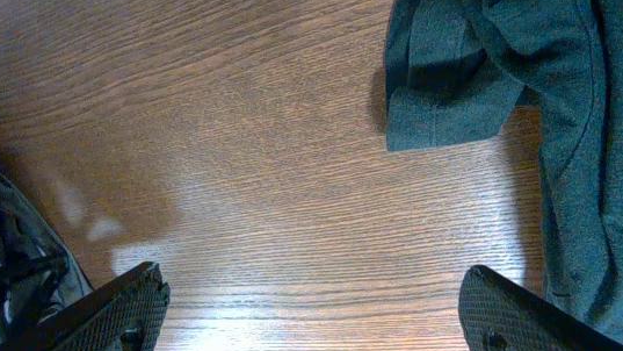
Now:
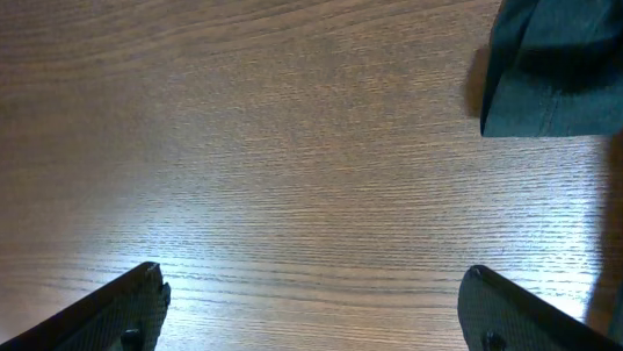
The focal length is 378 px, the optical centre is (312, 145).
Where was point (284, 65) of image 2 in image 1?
[213, 104]
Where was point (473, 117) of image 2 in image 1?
[382, 134]
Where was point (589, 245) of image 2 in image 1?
[510, 242]
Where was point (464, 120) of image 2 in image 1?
[375, 137]
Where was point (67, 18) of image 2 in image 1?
[27, 81]
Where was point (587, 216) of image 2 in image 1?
[502, 215]
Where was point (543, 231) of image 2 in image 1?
[466, 233]
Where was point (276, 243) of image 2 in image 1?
[232, 267]
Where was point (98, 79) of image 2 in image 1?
[59, 132]
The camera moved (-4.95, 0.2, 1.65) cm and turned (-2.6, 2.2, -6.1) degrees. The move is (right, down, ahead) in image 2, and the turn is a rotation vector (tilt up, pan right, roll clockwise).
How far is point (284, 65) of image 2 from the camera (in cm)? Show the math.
Same point in image 1: (213, 104)
Lens distortion: small
With the camera's turn undone = (213, 104) rotated by (2.6, -2.2, 6.1) degrees = (203, 75)
Disparity in x = 203 - 284 = -81 px
Pixels from centre = 203 - 312 = -109 px
Depth = (focal length · move right - pixels from centre · move ahead) / disparity = (378 · (-4.95) - (-109) · 1.65) / (-81) = (-1871.1 - (-179.85)) / (-81) = -1691.25 / (-81) = 20.9 cm
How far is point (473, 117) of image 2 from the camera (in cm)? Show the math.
Same point in image 1: (382, 134)
Lens distortion: small
With the camera's turn undone = (382, 134) rotated by (2.6, -2.2, 6.1) degrees = (369, 124)
Disparity in x = 369 - 473 = -104 px
Pixels from centre = 369 - 312 = 57 px
Depth = (focal length · move right - pixels from centre · move ahead) / disparity = (378 · (-4.95) - 57 · 1.65) / (-104) = (-1871.1 - 94.05) / (-104) = -1965.15 / (-104) = 18.9 cm
